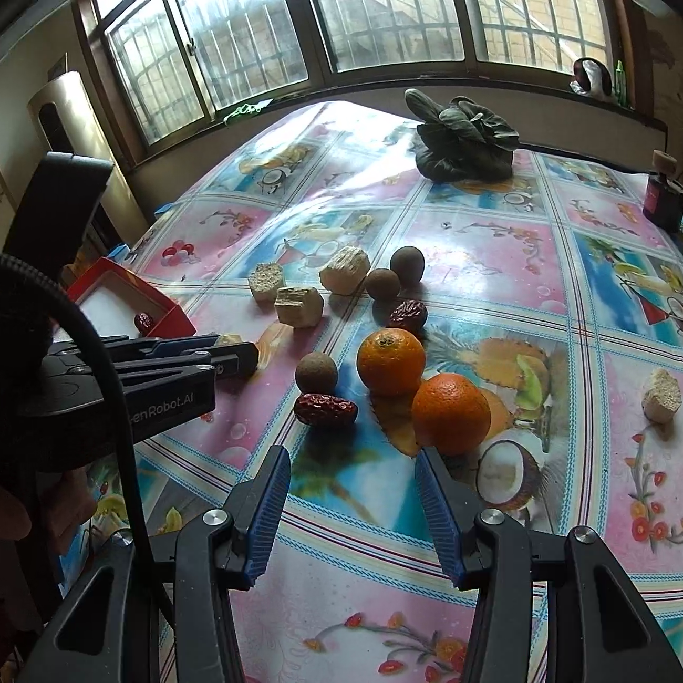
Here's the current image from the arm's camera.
[request] If objects were handed over in order from the top of the image to the bottom, which of the bright orange near (451, 413) or the chunk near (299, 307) would be handed over last? Return JSON.
[reply] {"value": "the bright orange"}
[request] If the chunk and the bright orange near (451, 413) swapped places, would the chunk look bigger to the camera afterward? Return JSON.
[reply] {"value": "yes"}
[request] If the box drawn around the bright orange near (451, 413) is expanded until it covers the chunk too, which vertical edge of the box stays where it was, the left or right one? Return JSON.
[reply] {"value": "right"}
[request] If a robot sorting these two by position mixed up its rule and ordered them right-to-left instead of left-to-right, which comes first, the bright orange near (451, 413) or the chunk? Return JSON.
[reply] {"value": "the bright orange"}
